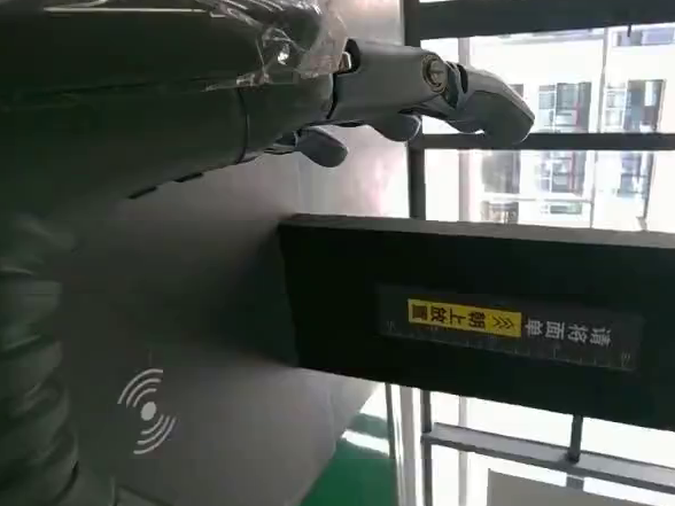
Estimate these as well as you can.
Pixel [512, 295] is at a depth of 355 mm.
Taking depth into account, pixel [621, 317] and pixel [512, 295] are 77 mm apart.
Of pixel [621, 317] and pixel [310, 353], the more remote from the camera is pixel [310, 353].
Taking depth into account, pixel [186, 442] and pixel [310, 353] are 137 mm apart.
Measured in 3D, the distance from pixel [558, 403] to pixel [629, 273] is 118 mm.
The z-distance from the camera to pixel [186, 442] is 358 mm.
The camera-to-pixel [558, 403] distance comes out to 363 mm.
